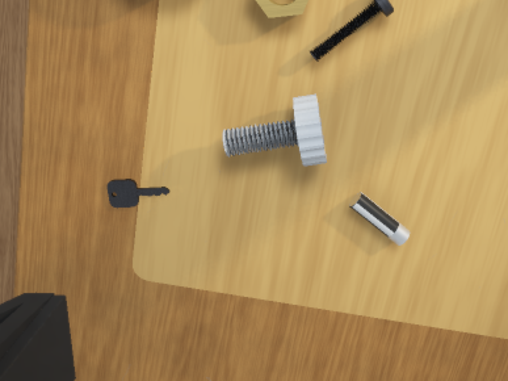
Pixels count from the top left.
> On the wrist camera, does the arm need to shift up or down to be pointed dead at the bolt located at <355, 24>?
In the camera picture, the jaws need to travel toward the bolt located at <355, 24> by going up.
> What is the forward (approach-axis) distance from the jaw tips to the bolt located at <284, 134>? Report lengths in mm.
To be level with the bolt located at <284, 134>, the gripper must still advance 279 mm.
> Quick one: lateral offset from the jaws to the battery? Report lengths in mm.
Measured sideways from the fingers, the position of the battery is 54 mm to the right.
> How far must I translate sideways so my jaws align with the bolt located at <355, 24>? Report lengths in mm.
With respect to the gripper tips, the lateral displacement of the bolt located at <355, 24> is 32 mm to the right.
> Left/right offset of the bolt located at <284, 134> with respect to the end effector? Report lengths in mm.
The lateral offset of the bolt located at <284, 134> from the gripper fingertips is 16 mm to the left.
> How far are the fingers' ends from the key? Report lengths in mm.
The key sits 350 mm from the gripper's fingertips.
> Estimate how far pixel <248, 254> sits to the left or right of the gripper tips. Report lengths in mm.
The side offset from the fingertips to pixel <248, 254> works out to 47 mm to the left.
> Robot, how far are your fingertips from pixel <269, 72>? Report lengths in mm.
The distance from the fingertips to pixel <269, 72> is 311 mm.
